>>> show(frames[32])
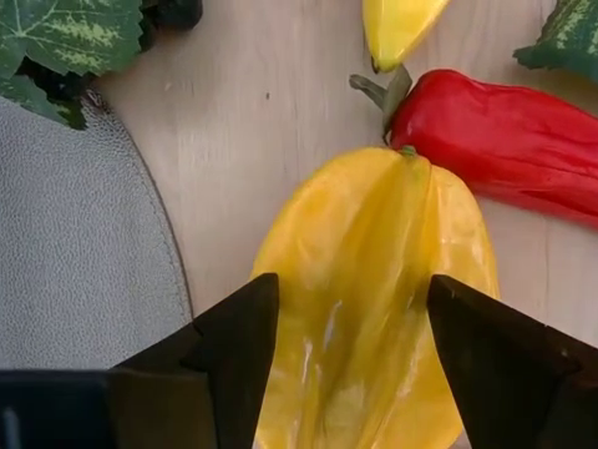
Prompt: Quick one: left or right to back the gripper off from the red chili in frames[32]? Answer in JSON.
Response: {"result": "left"}

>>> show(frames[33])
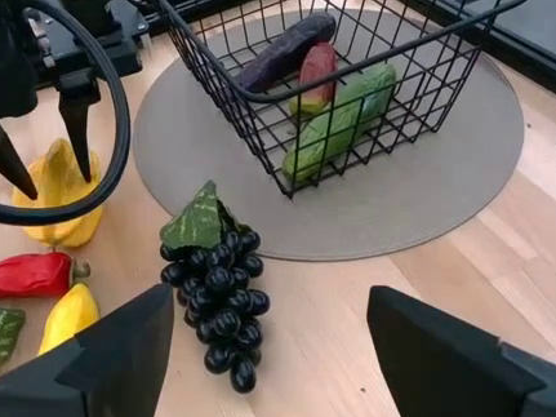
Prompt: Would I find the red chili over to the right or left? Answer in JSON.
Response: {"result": "left"}

